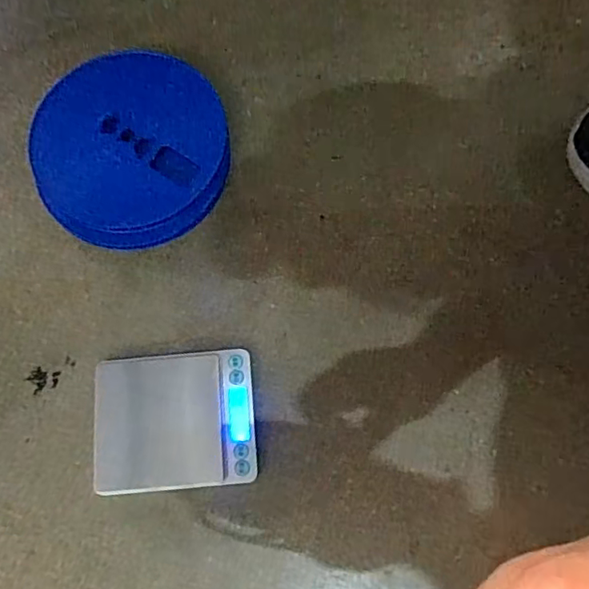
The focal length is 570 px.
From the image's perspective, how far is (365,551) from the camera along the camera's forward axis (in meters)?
0.433

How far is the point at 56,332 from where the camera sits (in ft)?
1.581

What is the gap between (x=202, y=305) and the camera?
486 millimetres

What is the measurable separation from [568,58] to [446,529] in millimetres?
451

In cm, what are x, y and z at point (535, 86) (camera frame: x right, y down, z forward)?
(23.2, -20.1, 54.4)

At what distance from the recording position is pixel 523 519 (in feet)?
1.409

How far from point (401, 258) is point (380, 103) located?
16.0cm

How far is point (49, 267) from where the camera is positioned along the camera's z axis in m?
0.498

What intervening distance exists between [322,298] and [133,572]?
26.0 centimetres

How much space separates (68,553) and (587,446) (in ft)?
1.346

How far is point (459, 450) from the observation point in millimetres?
451

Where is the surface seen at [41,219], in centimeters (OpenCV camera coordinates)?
(-22.9, -6.8, 51.0)

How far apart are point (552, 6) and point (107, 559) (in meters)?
0.647

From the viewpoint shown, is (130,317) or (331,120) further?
(331,120)

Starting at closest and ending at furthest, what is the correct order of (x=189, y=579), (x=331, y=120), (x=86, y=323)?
(x=189, y=579) → (x=86, y=323) → (x=331, y=120)

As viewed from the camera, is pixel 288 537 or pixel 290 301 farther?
pixel 290 301

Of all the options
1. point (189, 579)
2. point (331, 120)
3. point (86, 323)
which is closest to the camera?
point (189, 579)

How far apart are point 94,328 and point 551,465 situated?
38.7 centimetres

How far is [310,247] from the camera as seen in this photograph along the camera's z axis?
0.499 m

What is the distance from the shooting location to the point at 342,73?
1.794 feet

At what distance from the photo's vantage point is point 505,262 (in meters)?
0.494

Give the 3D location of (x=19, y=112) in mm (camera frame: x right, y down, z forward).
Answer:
(-263, -174, 540)

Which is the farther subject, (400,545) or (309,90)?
(309,90)
